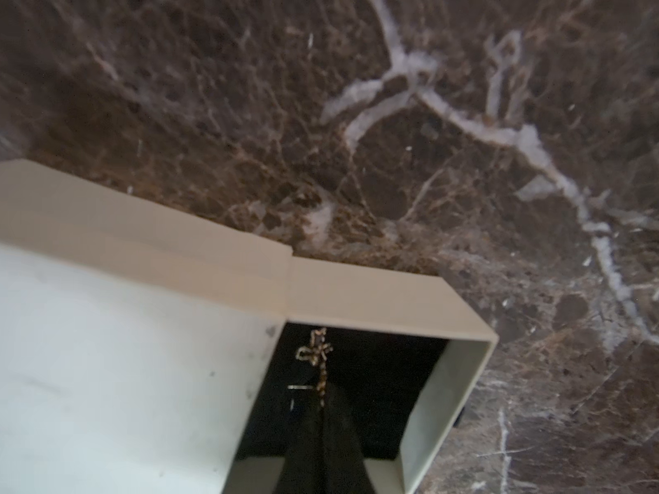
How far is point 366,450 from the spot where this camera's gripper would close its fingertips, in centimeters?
3.6

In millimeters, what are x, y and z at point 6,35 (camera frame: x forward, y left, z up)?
(65, 78, 48)

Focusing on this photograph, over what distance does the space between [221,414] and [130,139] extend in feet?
0.244

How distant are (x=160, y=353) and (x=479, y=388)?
0.451 feet

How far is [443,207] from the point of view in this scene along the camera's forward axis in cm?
9.5

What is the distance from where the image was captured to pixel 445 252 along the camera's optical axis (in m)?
0.102

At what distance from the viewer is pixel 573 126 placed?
0.090 meters

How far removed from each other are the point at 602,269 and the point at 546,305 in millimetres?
24

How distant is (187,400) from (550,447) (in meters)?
0.199

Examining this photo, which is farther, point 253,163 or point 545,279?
point 545,279

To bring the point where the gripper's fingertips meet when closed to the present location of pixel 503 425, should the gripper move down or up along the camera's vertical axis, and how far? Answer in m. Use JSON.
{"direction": "down", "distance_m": 0.037}

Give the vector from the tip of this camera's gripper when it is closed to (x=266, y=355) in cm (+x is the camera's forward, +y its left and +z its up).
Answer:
(-3.1, 1.3, 2.7)

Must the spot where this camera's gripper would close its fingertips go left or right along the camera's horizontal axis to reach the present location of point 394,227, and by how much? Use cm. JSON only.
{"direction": "right", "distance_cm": 2.4}

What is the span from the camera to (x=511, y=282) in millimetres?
111

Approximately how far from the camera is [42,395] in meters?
0.061

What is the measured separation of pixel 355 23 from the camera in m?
0.072

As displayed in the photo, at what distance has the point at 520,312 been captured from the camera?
4.64 inches

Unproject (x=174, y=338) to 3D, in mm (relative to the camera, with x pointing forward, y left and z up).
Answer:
(60, 34, -19)

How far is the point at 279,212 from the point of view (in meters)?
0.089

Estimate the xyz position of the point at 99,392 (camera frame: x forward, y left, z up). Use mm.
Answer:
(63, 53, -31)

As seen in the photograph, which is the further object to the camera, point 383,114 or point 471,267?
point 471,267

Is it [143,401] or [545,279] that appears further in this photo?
[545,279]

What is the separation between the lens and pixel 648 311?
126mm
